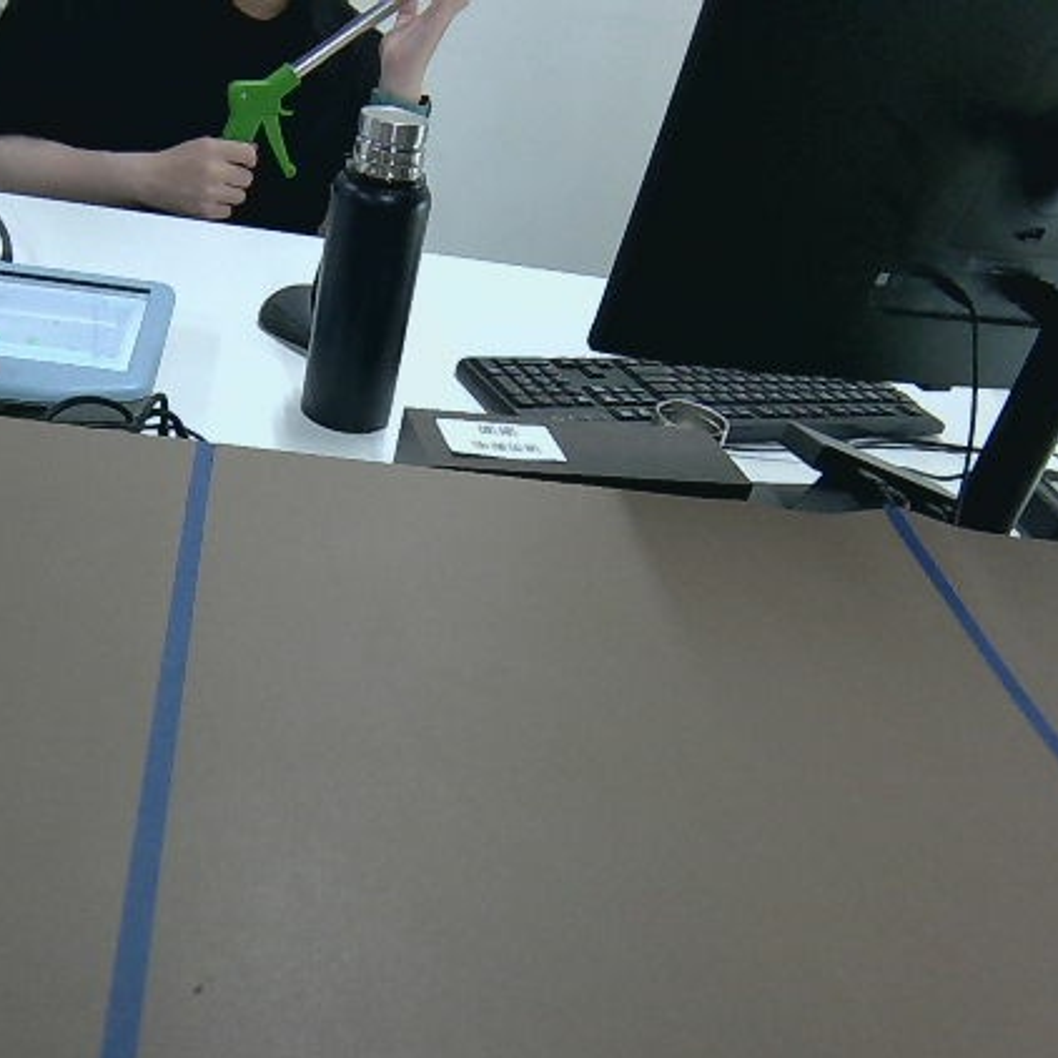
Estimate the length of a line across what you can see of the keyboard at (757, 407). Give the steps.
Actual size ≈ 44.8 cm
Edges: (456, 377), (940, 426)
Size in pixels = √((940 - 456)² + (426 - 377)²) = 486 px
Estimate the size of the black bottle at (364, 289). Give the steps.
Actual size ≈ 22.7 cm
Edges: (339, 430), (397, 109)
Size in pixels = √((397 - 339)² + (430 - 109)²) = 326 px
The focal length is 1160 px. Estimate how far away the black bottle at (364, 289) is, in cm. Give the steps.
Depth = focal length × actual size / size in pixels = 1160 × 22.7 / 326 = 80.8 cm
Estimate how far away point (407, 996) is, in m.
0.36
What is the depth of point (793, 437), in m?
0.87
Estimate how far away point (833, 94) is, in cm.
64.8
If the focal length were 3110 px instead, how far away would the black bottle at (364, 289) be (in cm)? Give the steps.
Depth = focal length × actual size / size in pixels = 3110 × 22.7 / 326 = 216.6 cm
